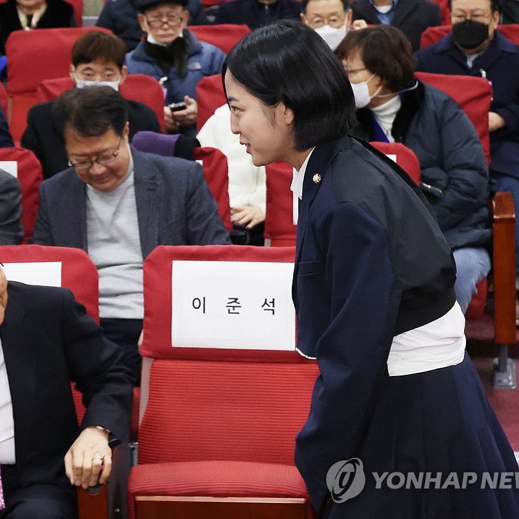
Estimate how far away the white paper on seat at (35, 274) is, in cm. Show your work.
Endpoints: (5, 274), (61, 274)
Physical size ≈ 13.0 cm
Size in pixels = 61 − 5 = 56 px
Focal length ≈ 1970 px
Distance = focal length × physical size / size in pixels = 1970 × 13.0 / 56 = 457.3 cm
